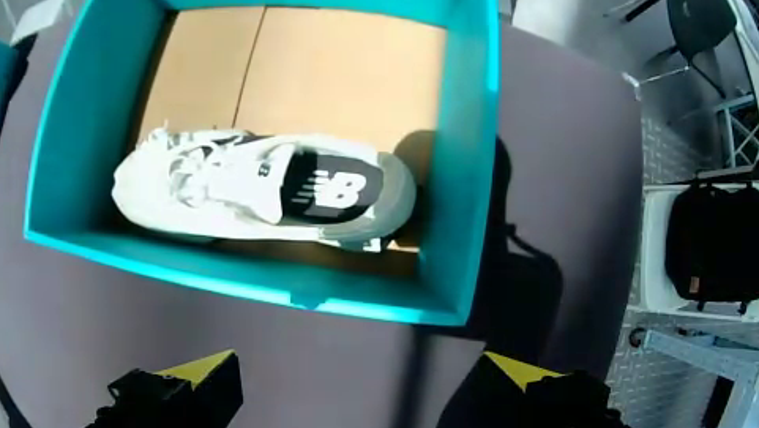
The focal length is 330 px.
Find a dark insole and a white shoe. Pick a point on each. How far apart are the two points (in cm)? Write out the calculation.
Dark insole: pixel (329, 188), depth ~ 27.7 cm
White shoe: pixel (209, 183), depth ~ 22.5 cm
Offset across the image ~ 8.5 cm
Depth offset = 27.7 - 22.5 = 5.2 cm
Distance = sqrt(offset across the image**2 + depth offset**2) = sqrt(8.5**2 + 5.2**2) = 10.0 cm
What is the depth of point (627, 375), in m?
1.15
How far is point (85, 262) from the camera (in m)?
0.32
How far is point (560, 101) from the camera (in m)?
0.33
